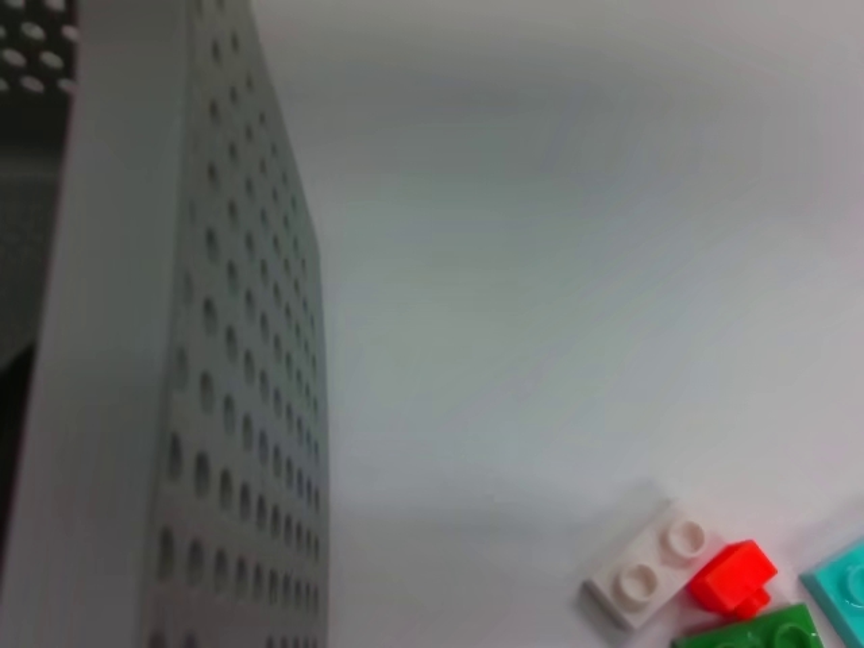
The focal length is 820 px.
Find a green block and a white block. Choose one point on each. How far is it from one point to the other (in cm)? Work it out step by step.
Green block: at (785, 628), depth ≈ 18.7 cm
White block: at (672, 547), depth ≈ 19.1 cm
Gap in the image plane ≈ 2.9 cm
Depth gap = 19.1 − 18.7 = 0.4 cm
Straight-line distance = √(gap in the image plane² + depth gap²) = √(2.9² + 0.4²) = 2.9 cm
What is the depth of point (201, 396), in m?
0.092
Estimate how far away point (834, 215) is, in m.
0.233
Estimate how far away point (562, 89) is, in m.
0.251
